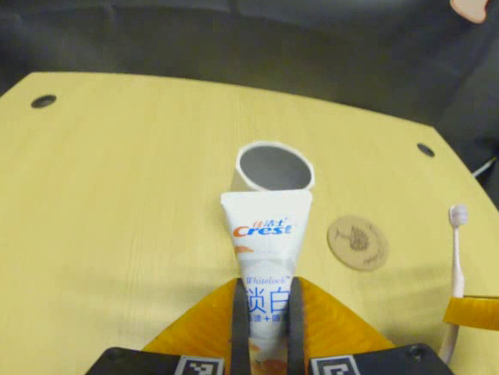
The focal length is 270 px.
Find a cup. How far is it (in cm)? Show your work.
Location: (272, 166)
Edges: (235, 165), (311, 165)
Size in the image = 311 - 235 = 76 px
Physical size ≈ 9.2 cm
Distance from the camera = focal length × physical size / size in the image = 270 × 9.2 / 76 = 32.7 cm
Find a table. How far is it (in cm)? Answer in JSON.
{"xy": [62, 215], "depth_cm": 27.2}
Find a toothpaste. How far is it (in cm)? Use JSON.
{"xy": [266, 258], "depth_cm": 12.6}
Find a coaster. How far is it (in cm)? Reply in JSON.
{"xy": [357, 242], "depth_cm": 36.0}
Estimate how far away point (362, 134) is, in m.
0.608
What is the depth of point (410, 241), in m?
0.390
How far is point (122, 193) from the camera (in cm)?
32.5
